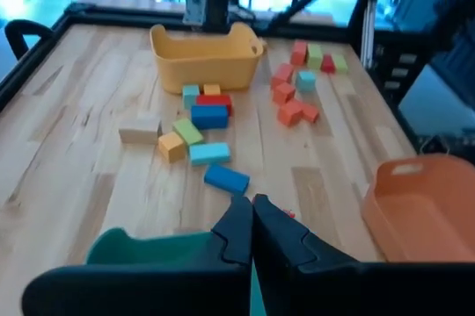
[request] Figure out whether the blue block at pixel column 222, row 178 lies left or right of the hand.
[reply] left
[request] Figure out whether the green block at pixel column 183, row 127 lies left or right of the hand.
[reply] left
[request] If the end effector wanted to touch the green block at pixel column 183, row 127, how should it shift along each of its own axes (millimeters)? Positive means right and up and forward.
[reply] (-76, -53, 363)
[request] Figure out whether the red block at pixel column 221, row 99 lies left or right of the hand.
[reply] left
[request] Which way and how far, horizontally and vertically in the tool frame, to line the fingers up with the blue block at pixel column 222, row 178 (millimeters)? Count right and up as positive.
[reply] (-11, -107)
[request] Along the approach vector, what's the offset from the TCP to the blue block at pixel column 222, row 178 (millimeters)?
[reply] 277
